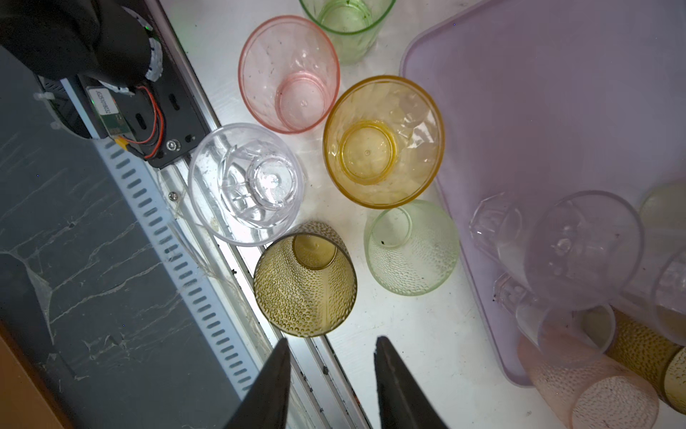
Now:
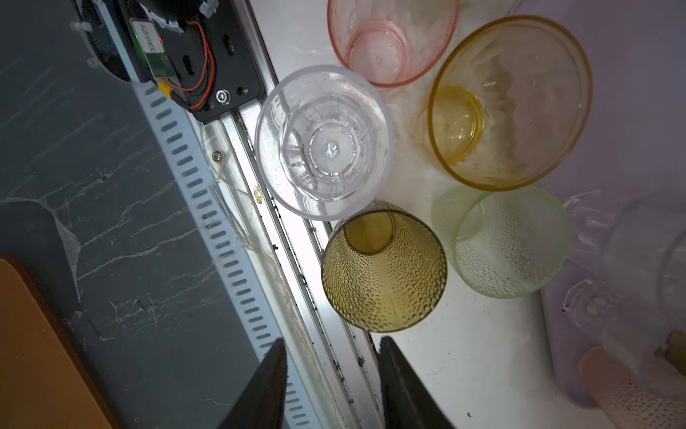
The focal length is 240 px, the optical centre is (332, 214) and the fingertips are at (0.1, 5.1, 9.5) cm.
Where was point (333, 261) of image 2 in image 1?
[270, 280]
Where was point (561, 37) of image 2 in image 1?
[413, 88]
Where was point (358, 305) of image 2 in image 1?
[296, 315]
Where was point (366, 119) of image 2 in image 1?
[291, 157]
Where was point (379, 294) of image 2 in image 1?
[318, 304]
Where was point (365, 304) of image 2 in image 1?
[304, 314]
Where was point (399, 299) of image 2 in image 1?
[332, 306]
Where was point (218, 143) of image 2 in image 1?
[174, 184]
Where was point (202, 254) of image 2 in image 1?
[167, 285]
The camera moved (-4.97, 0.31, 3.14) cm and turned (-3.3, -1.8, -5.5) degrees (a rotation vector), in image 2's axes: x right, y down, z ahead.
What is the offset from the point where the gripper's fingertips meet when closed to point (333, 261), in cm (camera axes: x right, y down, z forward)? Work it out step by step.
In image 1: (270, 280)
Lens distortion: small
With the camera's turn undone = (270, 280) rotated by (3.3, 1.8, 5.5) degrees = (273, 259)
Parallax in x = 273 − 333 = -60 px
Pixels from centre = 273 − 332 = -59 px
Depth = (focal length × move right − pixels from centre × move ahead) / parallax = (240 × (-4.97) − (-59) × 3.14) / (-60) = (-1192.8 − (-185.26)) / (-60) = -1007.54 / (-60) = 16.8 cm
Right of the camera ≈ 0.1 cm
Down from the camera ≈ 3.1 cm
From the fingertips = (right, down, depth) − fingertips = (0.1, 3.1, 16.8) − (0.1, 5.1, 9.5) = (0.0, -2.0, 7.3) cm
Between the fingers? no
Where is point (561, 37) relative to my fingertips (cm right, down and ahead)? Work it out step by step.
In image 1: (413, 88)
Lens distortion: small
With the camera's turn undone = (413, 88) rotated by (3.3, 1.8, 5.5) degrees = (437, 77)
Parallax in x = 437 − 561 = -124 px
Pixels from centre = 437 − 332 = 105 px
Depth = (focal length × move right − pixels from centre × move ahead) / parallax = (240 × (-4.97) − 105 × 3.14) / (-124) = (-1192.8 − 329.7) / (-124) = -1522.5 / (-124) = 12.3 cm
Right of the camera ≈ 11.8 cm
Down from the camera ≈ -8.4 cm
From the fingertips = (right, down, depth) − fingertips = (11.8, -8.4, 12.3) − (0.1, 5.1, 9.5) = (11.7, -13.5, 2.8) cm
Between the fingers? no
